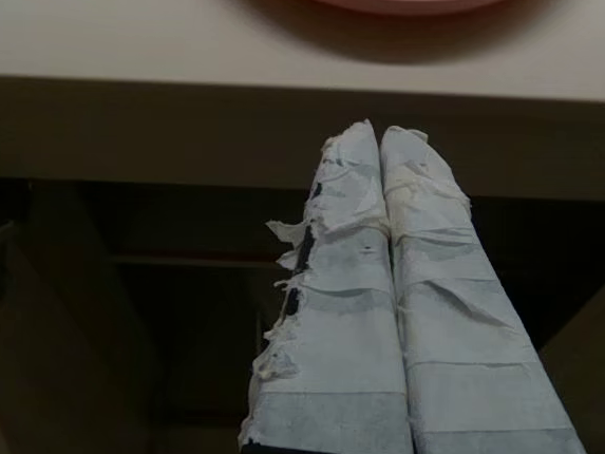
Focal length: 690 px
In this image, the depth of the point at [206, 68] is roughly 27.7cm.
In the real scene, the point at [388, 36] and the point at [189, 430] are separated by 83.9cm, point to point.
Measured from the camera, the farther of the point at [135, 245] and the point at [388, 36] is the point at [135, 245].
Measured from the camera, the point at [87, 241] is 58.8cm away.
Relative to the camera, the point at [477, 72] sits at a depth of 27.8cm.
